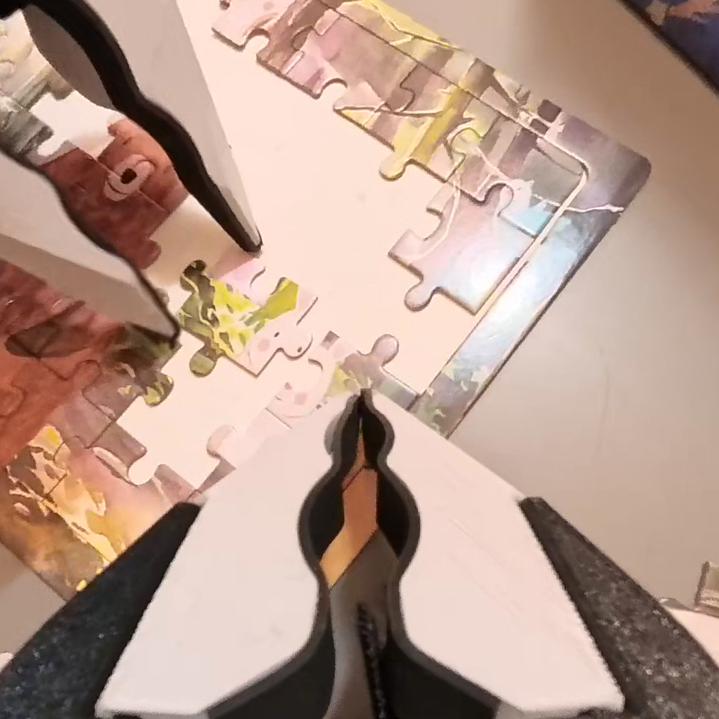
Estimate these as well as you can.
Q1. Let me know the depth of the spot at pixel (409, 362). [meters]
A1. 0.170m

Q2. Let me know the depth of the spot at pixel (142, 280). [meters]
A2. 0.155m

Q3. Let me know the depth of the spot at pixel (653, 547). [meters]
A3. 0.145m

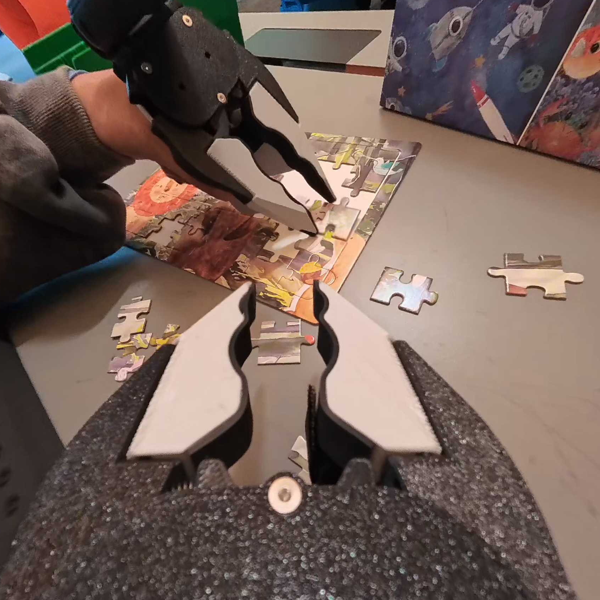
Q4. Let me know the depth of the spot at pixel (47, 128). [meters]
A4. 0.203m

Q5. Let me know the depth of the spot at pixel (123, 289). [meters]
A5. 0.268m

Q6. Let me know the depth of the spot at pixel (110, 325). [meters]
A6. 0.247m

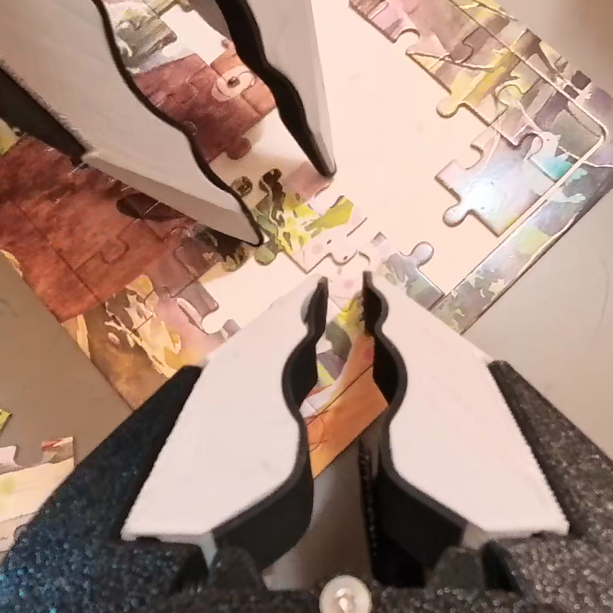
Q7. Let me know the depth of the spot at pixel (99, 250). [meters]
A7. 0.178m

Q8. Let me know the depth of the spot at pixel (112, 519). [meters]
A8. 0.067m

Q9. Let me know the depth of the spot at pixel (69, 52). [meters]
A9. 0.106m

